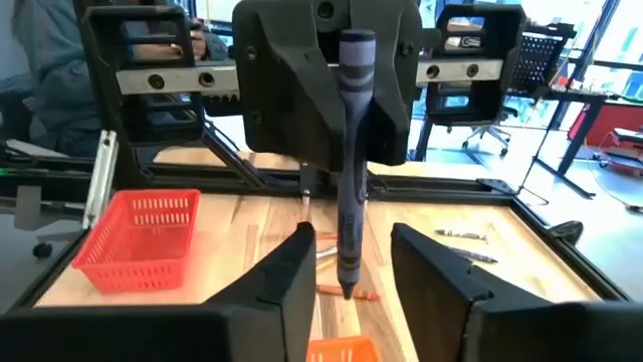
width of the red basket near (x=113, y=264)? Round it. That'd be about 13 cm.
